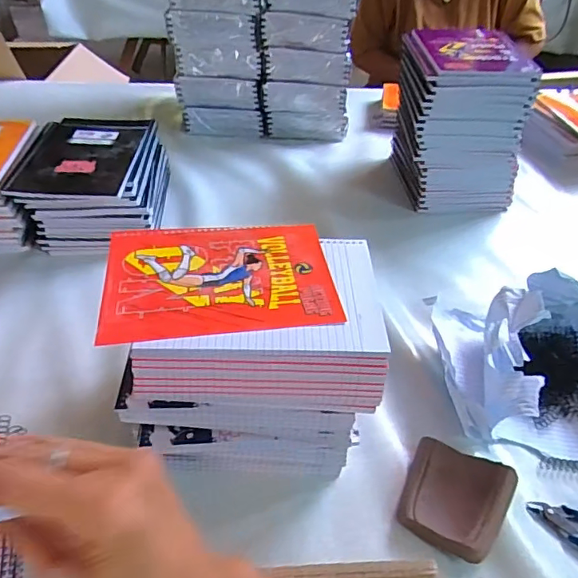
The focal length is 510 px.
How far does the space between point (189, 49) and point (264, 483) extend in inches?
32.74

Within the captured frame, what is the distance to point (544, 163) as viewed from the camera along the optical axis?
111.8 centimetres

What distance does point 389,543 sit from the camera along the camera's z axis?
1.476 ft

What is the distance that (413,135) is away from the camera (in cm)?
80.8

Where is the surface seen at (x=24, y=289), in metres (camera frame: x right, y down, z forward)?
(-0.362, 0.001, 0.696)

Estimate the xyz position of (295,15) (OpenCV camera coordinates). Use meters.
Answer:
(0.013, -0.507, 0.942)

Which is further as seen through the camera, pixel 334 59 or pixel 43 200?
pixel 334 59

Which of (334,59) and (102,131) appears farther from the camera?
(334,59)

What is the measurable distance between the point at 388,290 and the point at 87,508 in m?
0.561

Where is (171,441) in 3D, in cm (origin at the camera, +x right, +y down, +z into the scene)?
(-10.6, 13.7, 45.6)

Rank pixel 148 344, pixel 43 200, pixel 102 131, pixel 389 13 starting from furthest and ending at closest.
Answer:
pixel 389 13
pixel 102 131
pixel 43 200
pixel 148 344

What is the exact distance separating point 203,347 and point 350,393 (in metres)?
0.124

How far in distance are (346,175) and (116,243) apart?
0.566 metres

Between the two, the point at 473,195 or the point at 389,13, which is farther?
the point at 389,13

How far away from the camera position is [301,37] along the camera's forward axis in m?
0.960

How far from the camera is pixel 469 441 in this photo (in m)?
0.517

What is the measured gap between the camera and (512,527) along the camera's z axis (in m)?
0.459

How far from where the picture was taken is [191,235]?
0.497 metres

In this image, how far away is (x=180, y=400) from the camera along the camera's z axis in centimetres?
41.8

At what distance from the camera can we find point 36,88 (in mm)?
1255

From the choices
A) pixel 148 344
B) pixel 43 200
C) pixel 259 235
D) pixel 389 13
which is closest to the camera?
pixel 148 344

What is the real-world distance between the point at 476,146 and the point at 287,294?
0.526m

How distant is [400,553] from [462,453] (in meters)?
0.124
